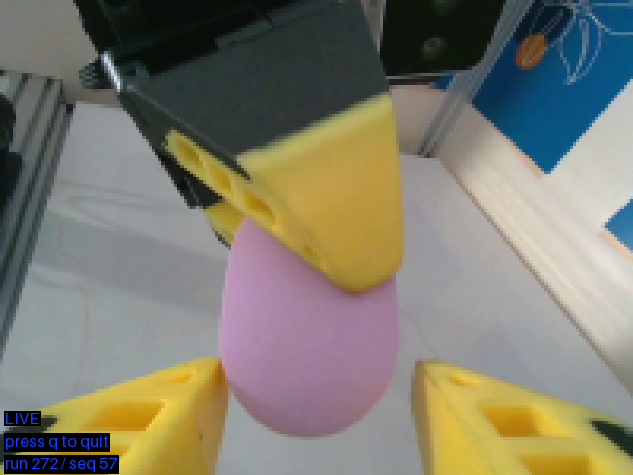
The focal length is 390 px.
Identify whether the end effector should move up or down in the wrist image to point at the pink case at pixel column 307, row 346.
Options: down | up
up
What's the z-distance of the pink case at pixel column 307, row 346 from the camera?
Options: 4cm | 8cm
8cm
